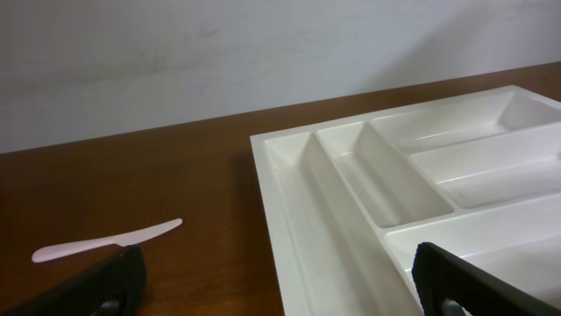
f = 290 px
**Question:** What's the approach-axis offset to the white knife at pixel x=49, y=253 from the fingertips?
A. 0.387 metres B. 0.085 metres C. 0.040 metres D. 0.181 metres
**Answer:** D. 0.181 metres

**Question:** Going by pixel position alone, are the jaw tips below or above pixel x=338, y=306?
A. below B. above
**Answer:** B. above

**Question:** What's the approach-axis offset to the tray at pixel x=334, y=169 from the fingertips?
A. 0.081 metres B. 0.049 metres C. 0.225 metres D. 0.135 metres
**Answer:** C. 0.225 metres

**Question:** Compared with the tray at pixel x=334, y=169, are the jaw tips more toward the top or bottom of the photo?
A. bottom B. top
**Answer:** A. bottom

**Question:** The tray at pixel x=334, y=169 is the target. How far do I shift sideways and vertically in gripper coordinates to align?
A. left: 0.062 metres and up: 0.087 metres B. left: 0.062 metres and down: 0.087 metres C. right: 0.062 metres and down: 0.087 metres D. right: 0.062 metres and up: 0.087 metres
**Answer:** C. right: 0.062 metres and down: 0.087 metres

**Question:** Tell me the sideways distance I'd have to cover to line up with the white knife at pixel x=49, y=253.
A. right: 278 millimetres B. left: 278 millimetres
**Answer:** B. left: 278 millimetres

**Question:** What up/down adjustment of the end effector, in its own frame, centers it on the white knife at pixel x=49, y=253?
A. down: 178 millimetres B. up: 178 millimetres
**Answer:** A. down: 178 millimetres

